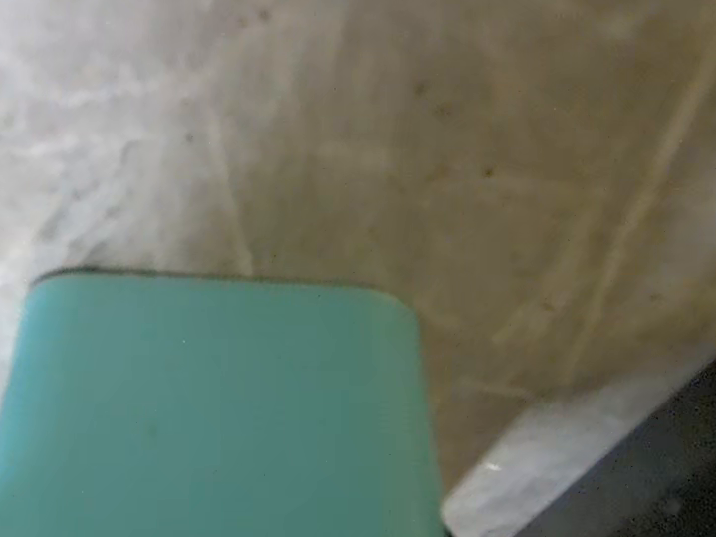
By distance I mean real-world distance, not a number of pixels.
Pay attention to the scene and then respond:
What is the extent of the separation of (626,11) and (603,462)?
0.089m

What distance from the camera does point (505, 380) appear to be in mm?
98

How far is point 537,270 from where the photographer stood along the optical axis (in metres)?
0.076

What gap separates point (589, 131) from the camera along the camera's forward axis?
0.059m

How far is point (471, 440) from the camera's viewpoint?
117 mm

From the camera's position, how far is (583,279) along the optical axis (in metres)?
0.078

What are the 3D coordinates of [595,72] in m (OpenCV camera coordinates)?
(0.017, -0.014, 0.054)

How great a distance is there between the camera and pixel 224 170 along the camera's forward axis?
2.32 inches

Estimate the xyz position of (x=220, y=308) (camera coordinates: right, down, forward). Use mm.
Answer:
(-15, 4, 72)

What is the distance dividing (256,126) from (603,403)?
7.1 centimetres

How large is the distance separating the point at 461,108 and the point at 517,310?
3.3 centimetres

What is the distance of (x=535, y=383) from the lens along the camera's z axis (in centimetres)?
9.9

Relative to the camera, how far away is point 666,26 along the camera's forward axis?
0.168 feet

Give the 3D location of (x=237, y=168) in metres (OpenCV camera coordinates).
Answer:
(-0.011, -0.008, 0.059)

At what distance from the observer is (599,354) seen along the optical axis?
0.092 metres
